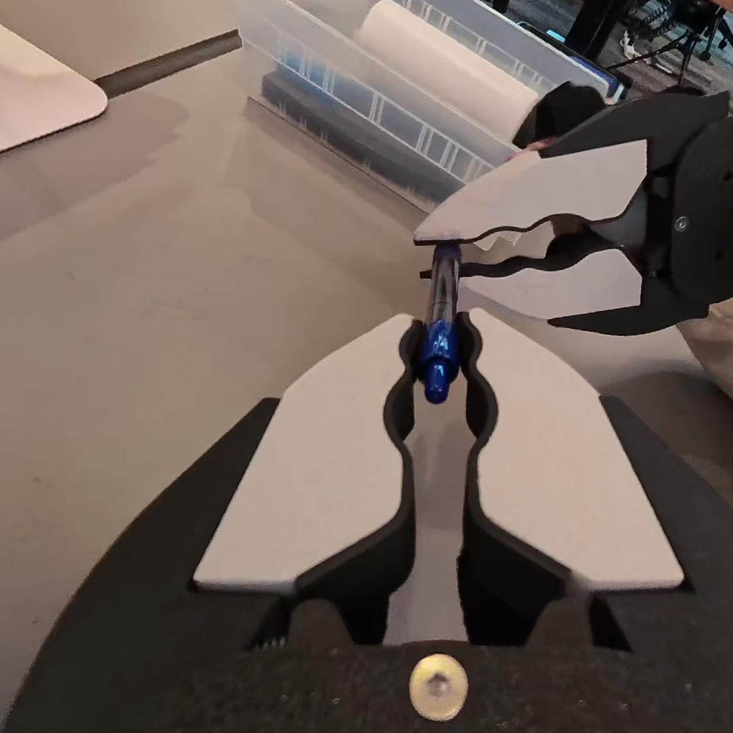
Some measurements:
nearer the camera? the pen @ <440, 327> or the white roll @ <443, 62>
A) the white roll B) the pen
B)
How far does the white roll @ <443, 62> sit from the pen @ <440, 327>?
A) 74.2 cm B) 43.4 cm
B)
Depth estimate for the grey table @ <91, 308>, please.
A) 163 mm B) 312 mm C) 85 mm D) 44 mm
B)
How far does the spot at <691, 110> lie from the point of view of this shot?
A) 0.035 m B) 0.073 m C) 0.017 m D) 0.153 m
D)
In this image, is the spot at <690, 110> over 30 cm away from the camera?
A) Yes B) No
B)
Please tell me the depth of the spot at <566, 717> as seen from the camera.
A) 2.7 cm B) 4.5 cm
B)
